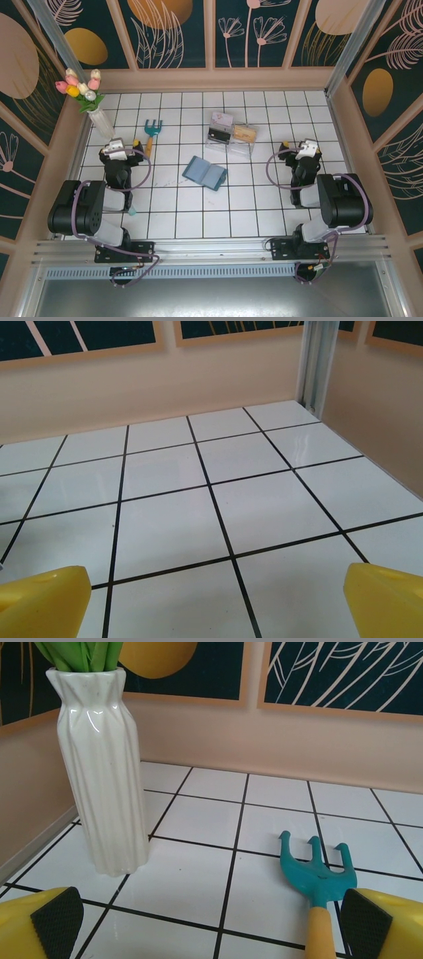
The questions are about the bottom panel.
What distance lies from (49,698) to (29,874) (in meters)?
0.249

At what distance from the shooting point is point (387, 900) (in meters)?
0.079

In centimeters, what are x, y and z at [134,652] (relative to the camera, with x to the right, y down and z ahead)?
(-12.8, -24.8, 44.6)

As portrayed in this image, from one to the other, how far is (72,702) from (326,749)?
405 millimetres

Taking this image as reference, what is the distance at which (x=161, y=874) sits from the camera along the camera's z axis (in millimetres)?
267

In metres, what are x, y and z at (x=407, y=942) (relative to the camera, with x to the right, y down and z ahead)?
(0.047, 0.034, 0.065)

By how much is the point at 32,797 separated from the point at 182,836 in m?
0.204

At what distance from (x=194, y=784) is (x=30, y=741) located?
0.230 meters

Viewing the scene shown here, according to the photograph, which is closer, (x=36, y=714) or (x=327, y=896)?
(x=327, y=896)

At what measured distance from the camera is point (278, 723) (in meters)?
0.456

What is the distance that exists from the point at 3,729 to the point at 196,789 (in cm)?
25.3

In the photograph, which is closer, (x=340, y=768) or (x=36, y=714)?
(x=36, y=714)

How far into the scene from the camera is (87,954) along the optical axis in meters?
0.197

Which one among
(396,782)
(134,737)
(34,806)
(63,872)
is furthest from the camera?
(396,782)

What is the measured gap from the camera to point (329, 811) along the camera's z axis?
37.7cm

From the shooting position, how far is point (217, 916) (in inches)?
9.03

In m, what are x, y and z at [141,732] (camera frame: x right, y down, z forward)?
(-0.133, -0.130, 0.511)

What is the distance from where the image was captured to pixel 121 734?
0.198 meters

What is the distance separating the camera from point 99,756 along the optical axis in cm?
19.5

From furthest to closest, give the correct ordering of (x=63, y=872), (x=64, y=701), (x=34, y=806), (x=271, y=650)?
(x=271, y=650)
(x=34, y=806)
(x=63, y=872)
(x=64, y=701)

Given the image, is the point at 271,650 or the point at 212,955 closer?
the point at 212,955

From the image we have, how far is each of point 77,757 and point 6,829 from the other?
19.8cm

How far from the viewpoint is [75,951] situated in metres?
0.198
